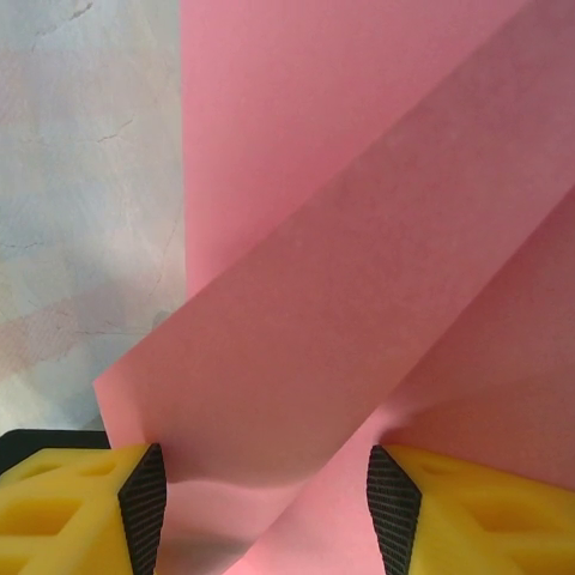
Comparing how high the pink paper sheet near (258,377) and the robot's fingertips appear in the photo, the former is higher.
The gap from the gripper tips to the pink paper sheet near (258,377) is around 24 mm.
